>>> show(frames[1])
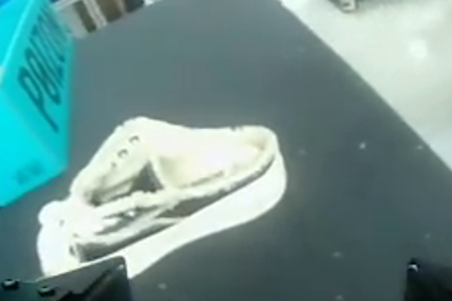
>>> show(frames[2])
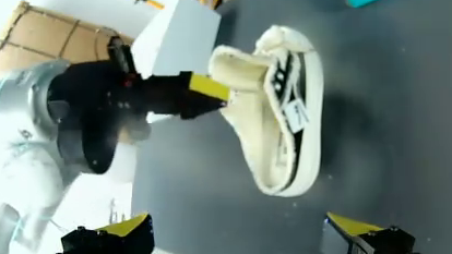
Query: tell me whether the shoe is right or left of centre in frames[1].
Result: left
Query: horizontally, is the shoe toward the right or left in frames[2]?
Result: right
